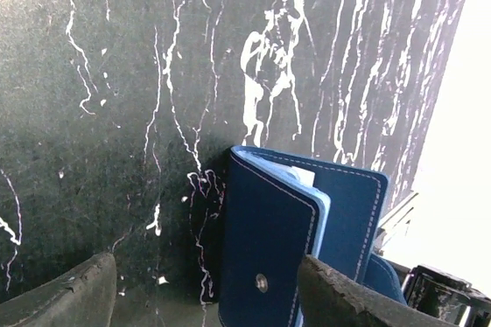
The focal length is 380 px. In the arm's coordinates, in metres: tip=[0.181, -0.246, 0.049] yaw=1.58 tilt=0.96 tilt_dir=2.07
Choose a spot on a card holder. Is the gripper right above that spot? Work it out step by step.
Card holder: pixel (304, 203)
Going straight down, the gripper lands at: (143, 230)
Gap right in the picture ≈ 0.032 m
Gap up in the picture ≈ 0.019 m
Picture right, in the arm's axes = (cos(yaw), sin(yaw)) = (cos(1.58), sin(1.58)) = (-0.009, 1.000)
Picture up, in the arm's axes = (-sin(yaw), cos(yaw)) = (-1.000, -0.009)
Move = gap right × picture right + gap up × picture up = 0.032 × (-0.009, 1.000) + 0.019 × (-1.000, -0.009) = (-0.019, 0.032) m
Target = tip + move = (0.181, -0.246) + (-0.019, 0.032) = (0.162, -0.214) m
Length of the move = √((-0.019)² + 0.032²) = 0.037 m
Lined up (within 0.02 m)? 0.037 ≥ 0.02, so no
